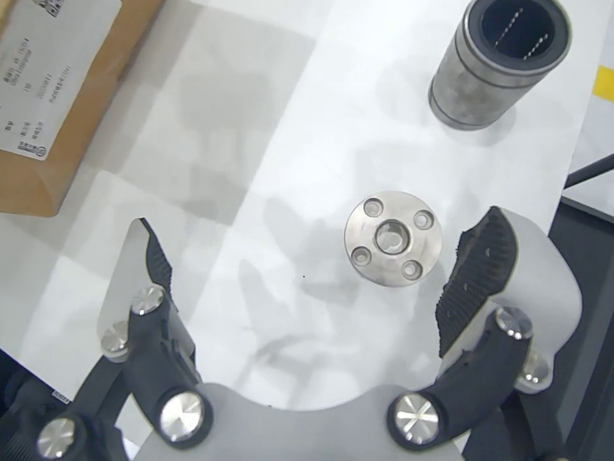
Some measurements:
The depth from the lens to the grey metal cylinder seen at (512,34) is 16 cm.
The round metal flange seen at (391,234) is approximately 6 cm in width.
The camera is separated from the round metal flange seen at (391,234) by 20 cm.
